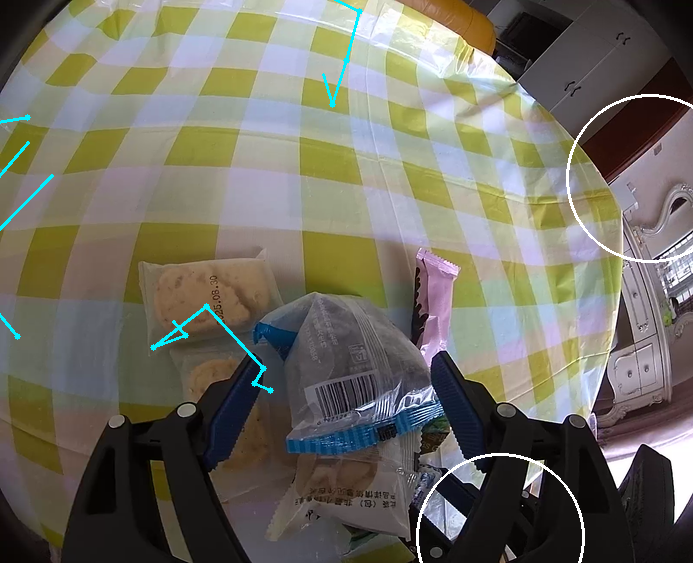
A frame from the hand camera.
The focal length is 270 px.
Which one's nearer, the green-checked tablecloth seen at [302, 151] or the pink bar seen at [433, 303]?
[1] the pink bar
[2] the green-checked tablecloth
1
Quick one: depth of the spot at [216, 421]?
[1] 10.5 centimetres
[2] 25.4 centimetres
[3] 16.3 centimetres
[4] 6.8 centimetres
4
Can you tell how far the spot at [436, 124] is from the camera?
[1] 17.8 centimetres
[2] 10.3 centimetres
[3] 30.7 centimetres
3
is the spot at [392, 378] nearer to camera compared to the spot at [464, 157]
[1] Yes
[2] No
1
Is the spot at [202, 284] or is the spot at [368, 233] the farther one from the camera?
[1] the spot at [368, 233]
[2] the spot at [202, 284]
1
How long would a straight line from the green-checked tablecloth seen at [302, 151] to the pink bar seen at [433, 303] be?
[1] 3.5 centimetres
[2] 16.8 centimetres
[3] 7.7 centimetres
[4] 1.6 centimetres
2
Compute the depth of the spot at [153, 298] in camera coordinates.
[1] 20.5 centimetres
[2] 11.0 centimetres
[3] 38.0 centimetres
2
